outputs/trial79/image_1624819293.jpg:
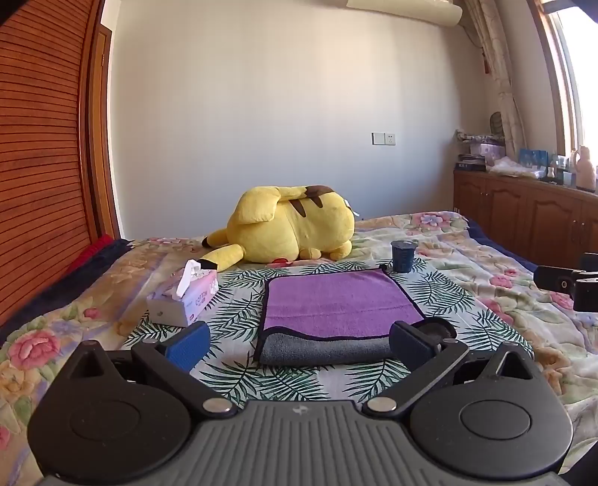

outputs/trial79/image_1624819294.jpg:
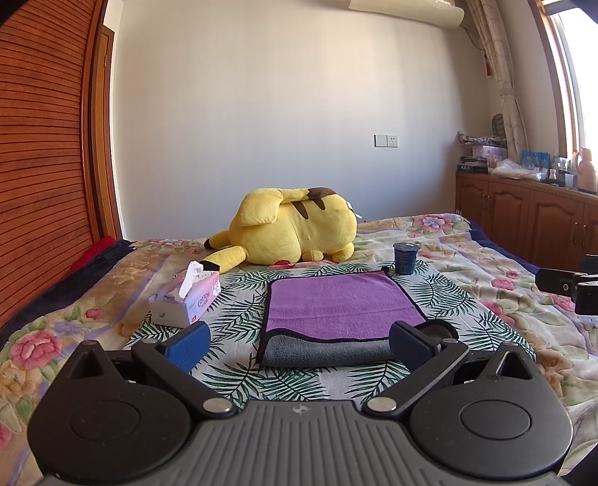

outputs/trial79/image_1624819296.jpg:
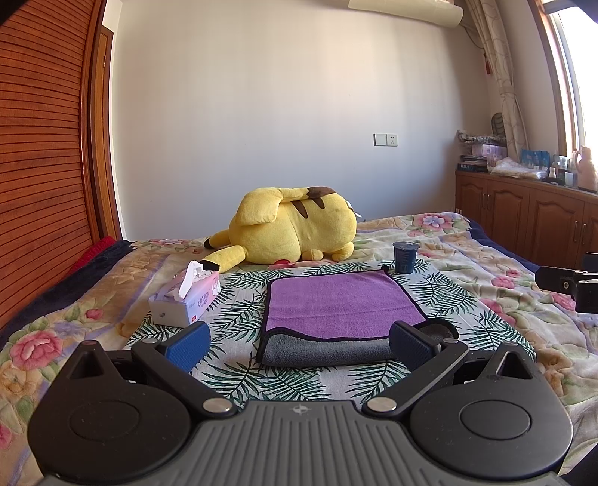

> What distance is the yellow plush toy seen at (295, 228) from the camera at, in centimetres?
It's about 80.9cm away.
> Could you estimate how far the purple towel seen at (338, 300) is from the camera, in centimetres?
The camera is 53.3cm from the purple towel seen at (338, 300).
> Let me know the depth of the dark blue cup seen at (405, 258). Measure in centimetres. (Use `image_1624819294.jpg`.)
Roughly 63.9cm.
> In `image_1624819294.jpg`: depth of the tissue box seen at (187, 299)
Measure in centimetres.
Roughly 45.8cm from the viewpoint.
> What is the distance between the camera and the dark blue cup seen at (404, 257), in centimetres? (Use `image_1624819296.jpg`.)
Approximately 63.9cm.
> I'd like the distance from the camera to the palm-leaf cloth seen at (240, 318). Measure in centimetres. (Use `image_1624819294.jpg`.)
It's 50.1cm away.
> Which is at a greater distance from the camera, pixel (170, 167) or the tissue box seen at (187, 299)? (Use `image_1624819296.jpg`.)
Pixel (170, 167) is more distant.
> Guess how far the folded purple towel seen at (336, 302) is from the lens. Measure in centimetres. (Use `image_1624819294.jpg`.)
The folded purple towel seen at (336, 302) sits about 53.4cm away.
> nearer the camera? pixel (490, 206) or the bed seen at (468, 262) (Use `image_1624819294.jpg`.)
The nearer one is the bed seen at (468, 262).
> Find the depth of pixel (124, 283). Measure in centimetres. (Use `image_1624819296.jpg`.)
Close to 63.1cm.
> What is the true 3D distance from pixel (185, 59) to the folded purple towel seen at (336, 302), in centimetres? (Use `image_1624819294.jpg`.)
Estimated: 188.8cm.
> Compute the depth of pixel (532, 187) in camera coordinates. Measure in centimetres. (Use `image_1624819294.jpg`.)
It's 107.1cm away.
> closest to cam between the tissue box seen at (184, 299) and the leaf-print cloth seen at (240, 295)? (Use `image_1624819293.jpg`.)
The tissue box sits closer.
